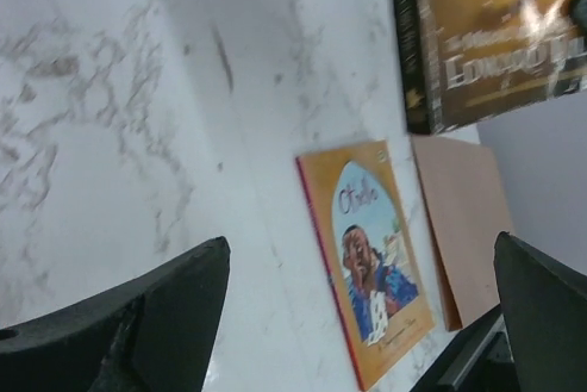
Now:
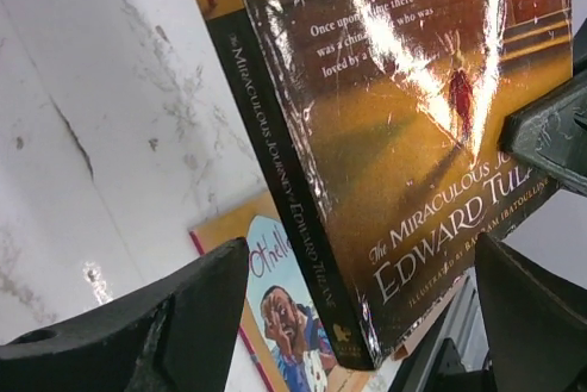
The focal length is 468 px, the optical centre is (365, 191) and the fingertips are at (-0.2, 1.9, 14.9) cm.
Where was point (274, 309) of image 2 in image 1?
[353, 244]
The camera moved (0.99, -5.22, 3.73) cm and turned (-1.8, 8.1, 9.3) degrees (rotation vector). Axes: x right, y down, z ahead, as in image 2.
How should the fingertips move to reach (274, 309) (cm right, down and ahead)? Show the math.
In image 1: (353, 244)
Lens distortion: small
Without the rotation = (353, 244) rotated by (1.8, -8.1, -9.3) degrees = (294, 236)
Shift in y = 236 - 309 = -73 px
Pixels from centre = 236 - 191 = 45 px
Depth = (focal length * move down - pixels from centre * move ahead) / shift = (468 * (-5.22) - 45 * 3.73) / (-73) = (-2442.96 - 167.85) / (-73) = -2610.81 / (-73) = 35.8 cm
Right of the camera = (x - centre x) * depth / focal length = (274 - 365) * 35.8 / 468 = -7.0 cm
Down from the camera = (y - centre y) * depth / focal length = (309 - 191) * 35.8 / 468 = 9.0 cm
Offset = (right, down, depth) - fingertips = (-7.0, 9.0, 35.8) - (-0.2, 1.9, 14.9) = (-6.8, 7.1, 20.9) cm
Between the fingers? no
